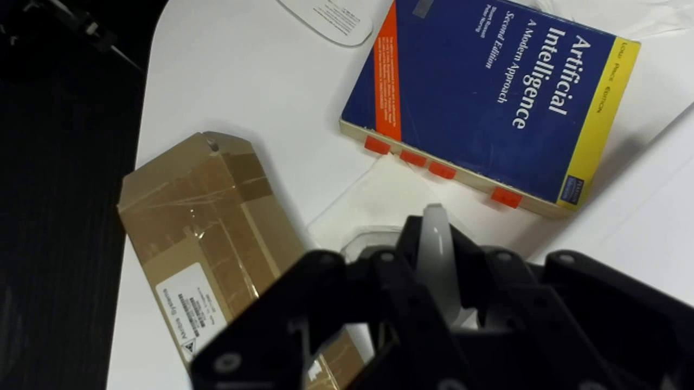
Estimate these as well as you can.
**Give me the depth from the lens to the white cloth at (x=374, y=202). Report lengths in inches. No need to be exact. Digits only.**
16

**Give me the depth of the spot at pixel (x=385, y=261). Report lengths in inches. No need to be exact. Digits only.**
5

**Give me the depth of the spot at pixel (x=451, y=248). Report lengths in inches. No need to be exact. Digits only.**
5

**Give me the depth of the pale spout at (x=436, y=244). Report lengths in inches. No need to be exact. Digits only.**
6

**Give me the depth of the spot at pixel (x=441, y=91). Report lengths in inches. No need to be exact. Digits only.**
15

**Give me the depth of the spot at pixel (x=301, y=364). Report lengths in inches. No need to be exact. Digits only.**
3

